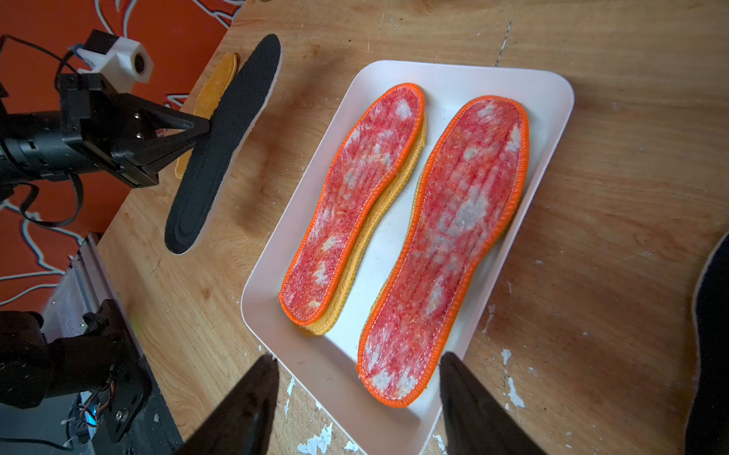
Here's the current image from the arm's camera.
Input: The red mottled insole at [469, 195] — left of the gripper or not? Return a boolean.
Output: false
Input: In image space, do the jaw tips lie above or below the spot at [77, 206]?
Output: below
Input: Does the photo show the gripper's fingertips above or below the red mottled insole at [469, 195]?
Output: below
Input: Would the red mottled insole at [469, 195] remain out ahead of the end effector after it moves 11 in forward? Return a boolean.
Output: false
